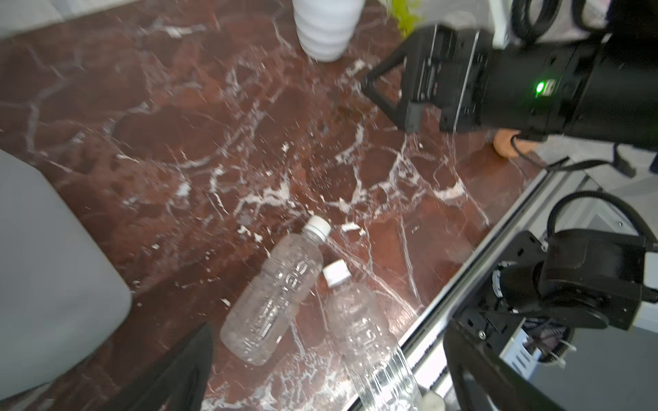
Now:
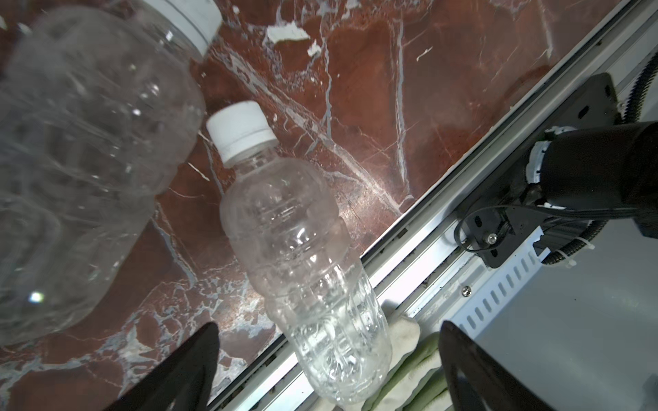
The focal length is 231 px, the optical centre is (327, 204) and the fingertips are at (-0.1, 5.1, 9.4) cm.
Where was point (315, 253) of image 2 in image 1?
[373, 329]
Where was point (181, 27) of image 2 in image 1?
[319, 235]
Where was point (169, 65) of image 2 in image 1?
[315, 249]
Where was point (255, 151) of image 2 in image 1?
[342, 281]
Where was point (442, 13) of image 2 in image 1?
[421, 211]
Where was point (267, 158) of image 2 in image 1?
[347, 283]
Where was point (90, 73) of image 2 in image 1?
[297, 258]
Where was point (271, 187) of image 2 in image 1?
[349, 297]
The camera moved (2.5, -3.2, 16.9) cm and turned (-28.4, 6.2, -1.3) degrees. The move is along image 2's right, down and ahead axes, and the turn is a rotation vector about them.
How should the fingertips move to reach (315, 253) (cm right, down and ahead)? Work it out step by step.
In image 1: (373, 329)
Lens distortion: small, but non-square pixels can throw off triangulation
Depth by eye ≈ 11.2 cm
Right of the camera ≈ -0.6 cm
Down from the camera ≈ 2.2 cm
Offset = (right, down, depth) - fingertips = (-0.6, 2.2, 11.2) - (-0.1, 5.1, 9.4) = (-0.5, -2.9, 1.8) cm
Between the fingers? no
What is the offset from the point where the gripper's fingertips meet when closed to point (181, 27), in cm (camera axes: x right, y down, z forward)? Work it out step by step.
In image 1: (319, 235)
Lens distortion: small
With the camera's turn undone = (319, 235) rotated by (28.4, -6.2, 1.3) degrees = (293, 116)
Disparity in x = 293 - 181 = 112 px
Pixels from centre = 293 - 327 = -34 px
Depth = (focal length · move right - pixels from centre · move ahead) / disparity = (231 · 2.5 - (-34) · 16.9) / 112 = (577.5 - (-574.6)) / 112 = 1152.1 / 112 = 10.3 cm
Right of the camera ≈ -6.6 cm
Down from the camera ≈ -7.4 cm
Offset = (right, down, depth) - fingertips = (-6.6, -7.4, 10.3) - (-0.1, 5.1, 9.4) = (-6.5, -12.5, 0.9) cm
Between the fingers? no
